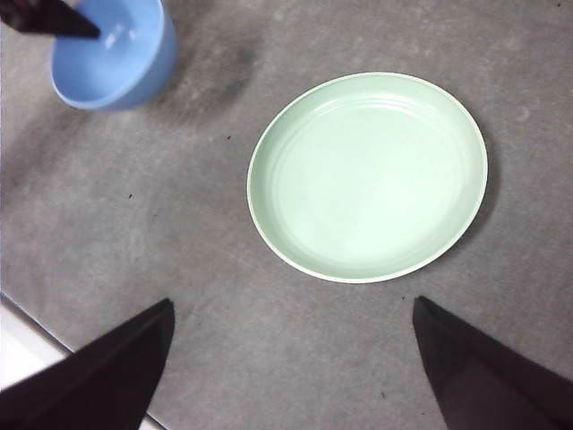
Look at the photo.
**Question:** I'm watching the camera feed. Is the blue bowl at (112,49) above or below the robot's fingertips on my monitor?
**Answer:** Above

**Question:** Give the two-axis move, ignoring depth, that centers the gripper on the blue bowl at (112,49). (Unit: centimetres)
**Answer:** Left 20.3 cm, then up 7.9 cm

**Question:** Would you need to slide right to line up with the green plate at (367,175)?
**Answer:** Yes

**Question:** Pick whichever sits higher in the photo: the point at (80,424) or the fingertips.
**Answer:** The fingertips

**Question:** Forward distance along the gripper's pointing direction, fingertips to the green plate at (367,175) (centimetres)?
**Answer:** About 24.4 cm

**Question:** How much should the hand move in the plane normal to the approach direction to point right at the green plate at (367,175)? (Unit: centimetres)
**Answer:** Right 6.5 cm, then down 2.6 cm

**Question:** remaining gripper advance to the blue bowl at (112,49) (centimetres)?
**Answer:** About 38.7 cm

